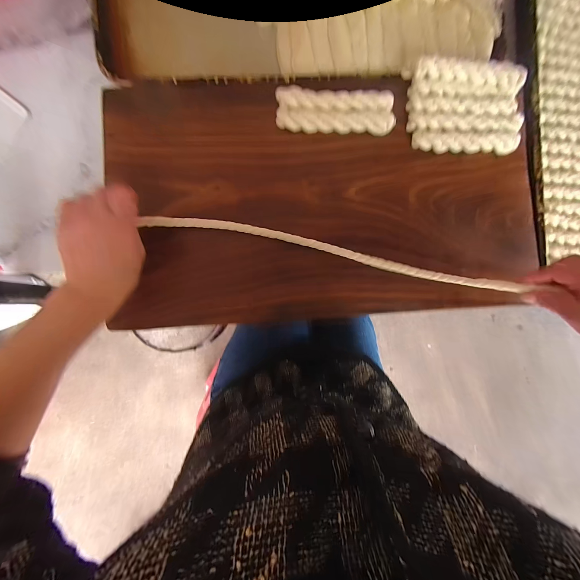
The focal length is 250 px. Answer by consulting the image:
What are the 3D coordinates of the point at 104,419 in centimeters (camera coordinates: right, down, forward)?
(-79.5, 55.6, 106.5)

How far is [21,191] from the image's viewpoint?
1.165ft

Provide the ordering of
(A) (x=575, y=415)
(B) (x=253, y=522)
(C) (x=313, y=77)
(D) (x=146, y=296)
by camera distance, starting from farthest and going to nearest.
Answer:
(A) (x=575, y=415) → (C) (x=313, y=77) → (D) (x=146, y=296) → (B) (x=253, y=522)

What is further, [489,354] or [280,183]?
[489,354]

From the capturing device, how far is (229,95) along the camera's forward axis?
350 millimetres

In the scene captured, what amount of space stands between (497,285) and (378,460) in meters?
0.305

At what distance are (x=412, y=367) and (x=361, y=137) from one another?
113.3cm

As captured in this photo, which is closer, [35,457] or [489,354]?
[35,457]

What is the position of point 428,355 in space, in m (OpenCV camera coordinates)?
(0.677, 0.319, 1.211)

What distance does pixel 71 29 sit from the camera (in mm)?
384

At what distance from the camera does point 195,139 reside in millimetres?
345

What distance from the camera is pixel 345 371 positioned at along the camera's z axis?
1.319ft

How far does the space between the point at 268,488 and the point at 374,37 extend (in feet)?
1.879

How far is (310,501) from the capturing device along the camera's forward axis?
14.0 cm

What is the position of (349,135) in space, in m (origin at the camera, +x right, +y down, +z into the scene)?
(0.085, -0.221, 0.356)

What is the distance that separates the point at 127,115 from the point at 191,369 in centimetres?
98.8

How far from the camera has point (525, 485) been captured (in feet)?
4.001

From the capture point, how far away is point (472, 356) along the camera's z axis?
1259mm

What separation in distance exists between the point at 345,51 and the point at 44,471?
165.5cm

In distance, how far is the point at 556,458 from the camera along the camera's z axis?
3.968 feet

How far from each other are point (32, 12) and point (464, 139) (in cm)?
67.4

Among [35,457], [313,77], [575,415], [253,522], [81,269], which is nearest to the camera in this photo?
[253,522]
